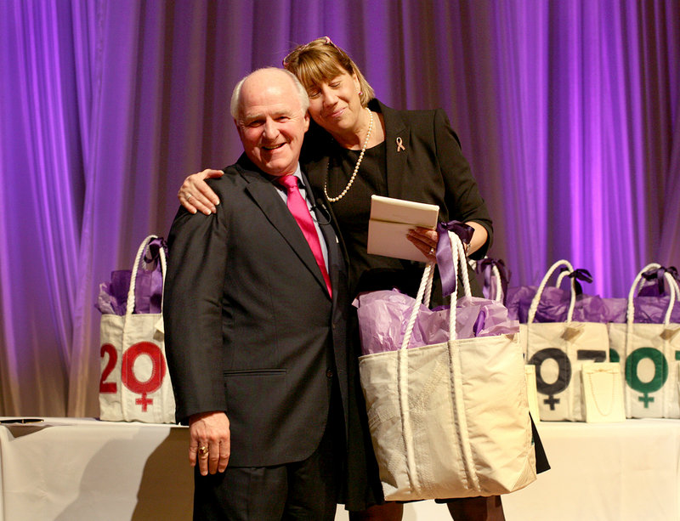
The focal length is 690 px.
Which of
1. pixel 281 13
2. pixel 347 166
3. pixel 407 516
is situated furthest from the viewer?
pixel 281 13

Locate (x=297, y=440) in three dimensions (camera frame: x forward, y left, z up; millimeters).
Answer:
(1481, 93, -389)

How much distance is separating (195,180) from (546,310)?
1.73m

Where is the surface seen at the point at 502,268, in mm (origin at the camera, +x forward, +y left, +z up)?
(2750, -652, -31)

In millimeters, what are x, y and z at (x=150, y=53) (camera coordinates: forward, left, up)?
(3648, 1009, 1097)

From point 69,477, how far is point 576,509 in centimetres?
174

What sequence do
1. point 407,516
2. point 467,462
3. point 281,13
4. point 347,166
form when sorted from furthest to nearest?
1. point 281,13
2. point 407,516
3. point 347,166
4. point 467,462

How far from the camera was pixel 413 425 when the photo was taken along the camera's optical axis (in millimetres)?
1471

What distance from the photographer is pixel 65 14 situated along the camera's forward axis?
146 inches

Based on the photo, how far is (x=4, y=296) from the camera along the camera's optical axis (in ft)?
11.7

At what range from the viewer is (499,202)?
11.9 feet

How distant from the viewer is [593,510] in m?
2.37

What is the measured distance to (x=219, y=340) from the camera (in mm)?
1455

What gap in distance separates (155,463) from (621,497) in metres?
1.60

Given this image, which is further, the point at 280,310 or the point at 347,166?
the point at 347,166

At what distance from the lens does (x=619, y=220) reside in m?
3.72

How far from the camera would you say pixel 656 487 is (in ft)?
7.86

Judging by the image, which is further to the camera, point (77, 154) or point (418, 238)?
point (77, 154)

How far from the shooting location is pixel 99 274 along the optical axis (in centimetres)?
352

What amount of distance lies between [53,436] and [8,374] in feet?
4.62

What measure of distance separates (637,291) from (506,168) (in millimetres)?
1072

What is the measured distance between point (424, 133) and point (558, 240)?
6.87ft

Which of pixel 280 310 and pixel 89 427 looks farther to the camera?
pixel 89 427
